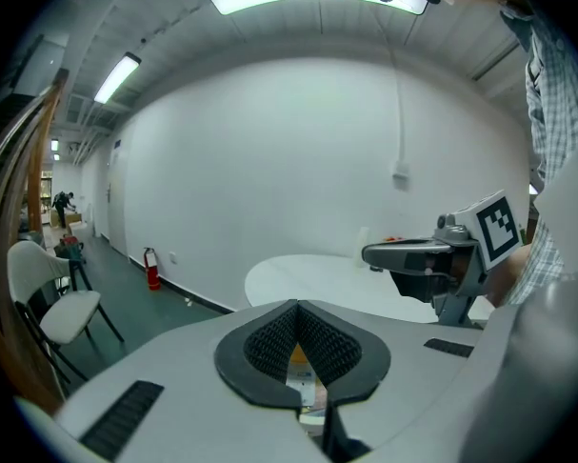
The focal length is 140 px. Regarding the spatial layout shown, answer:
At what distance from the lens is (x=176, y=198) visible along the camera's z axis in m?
1.060

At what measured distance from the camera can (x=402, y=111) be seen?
59.7cm

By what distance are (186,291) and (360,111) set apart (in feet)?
6.713

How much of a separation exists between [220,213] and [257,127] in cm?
64.8

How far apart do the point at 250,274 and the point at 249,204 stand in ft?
1.727

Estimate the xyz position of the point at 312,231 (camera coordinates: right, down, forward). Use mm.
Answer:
(143, 3, 851)

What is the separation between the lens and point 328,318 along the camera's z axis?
0.267ft

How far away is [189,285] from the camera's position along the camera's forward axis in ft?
3.900

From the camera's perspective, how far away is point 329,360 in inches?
2.68

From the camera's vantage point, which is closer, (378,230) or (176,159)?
(378,230)

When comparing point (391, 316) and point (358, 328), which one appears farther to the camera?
point (391, 316)

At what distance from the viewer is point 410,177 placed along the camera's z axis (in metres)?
0.668

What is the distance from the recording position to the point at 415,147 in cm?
62.5

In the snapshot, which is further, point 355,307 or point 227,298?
point 227,298

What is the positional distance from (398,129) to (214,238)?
57.37 inches

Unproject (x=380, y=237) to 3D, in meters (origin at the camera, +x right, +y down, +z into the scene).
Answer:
(0.544, 0.039, 0.768)

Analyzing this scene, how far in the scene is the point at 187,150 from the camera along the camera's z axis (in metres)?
0.966
